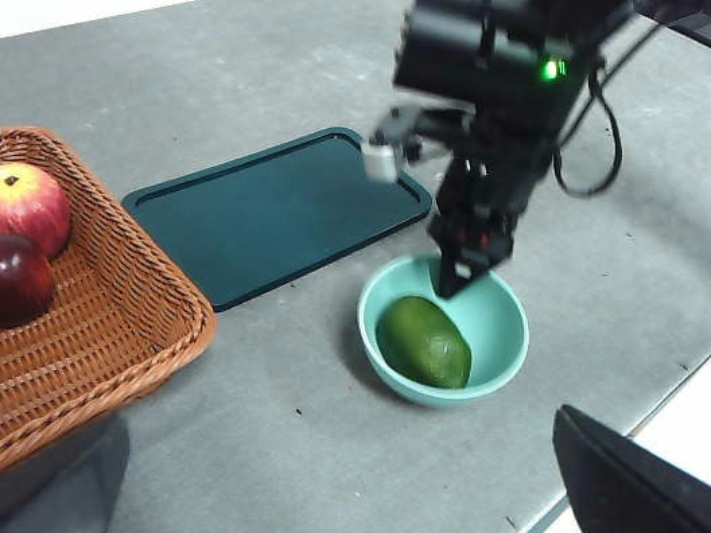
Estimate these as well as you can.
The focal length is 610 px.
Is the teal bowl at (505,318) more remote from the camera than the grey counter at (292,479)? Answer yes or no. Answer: Yes.
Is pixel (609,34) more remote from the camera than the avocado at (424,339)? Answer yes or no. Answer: No.
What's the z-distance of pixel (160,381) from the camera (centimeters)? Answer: 41.6 centimeters.
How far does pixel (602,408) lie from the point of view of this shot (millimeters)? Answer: 472 millimeters.
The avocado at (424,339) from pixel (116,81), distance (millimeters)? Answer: 486 millimeters.
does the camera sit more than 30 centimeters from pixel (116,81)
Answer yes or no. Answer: Yes.
